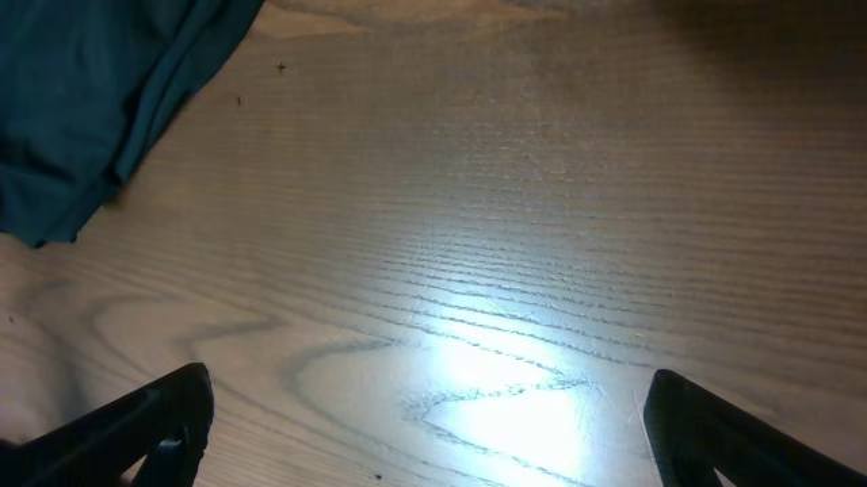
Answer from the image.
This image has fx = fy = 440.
(1) how to center the jaws on the black garment at (x=106, y=60)? left or right, up or down, how much
(Unit: meters)
Solution: left 0.226 meters, then up 0.061 meters
(2) How much reach is still needed along the approach axis to get level with the black garment at (x=106, y=60)? (Unit: meters)
Solution: 0.253 meters
